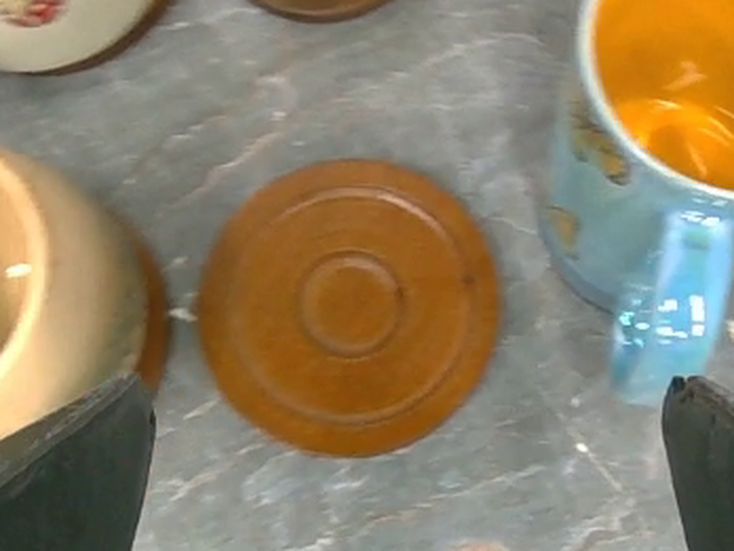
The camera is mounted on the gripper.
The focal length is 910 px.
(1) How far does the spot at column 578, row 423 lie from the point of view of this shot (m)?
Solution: 0.319 meters
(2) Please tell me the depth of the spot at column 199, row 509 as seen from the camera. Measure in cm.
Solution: 32.3 centimeters
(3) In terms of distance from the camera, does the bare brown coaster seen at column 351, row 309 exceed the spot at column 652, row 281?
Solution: yep
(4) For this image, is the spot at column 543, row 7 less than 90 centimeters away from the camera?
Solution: yep
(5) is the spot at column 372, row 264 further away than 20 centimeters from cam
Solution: yep
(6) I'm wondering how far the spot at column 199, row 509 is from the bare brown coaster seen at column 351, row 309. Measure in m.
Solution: 0.089 meters
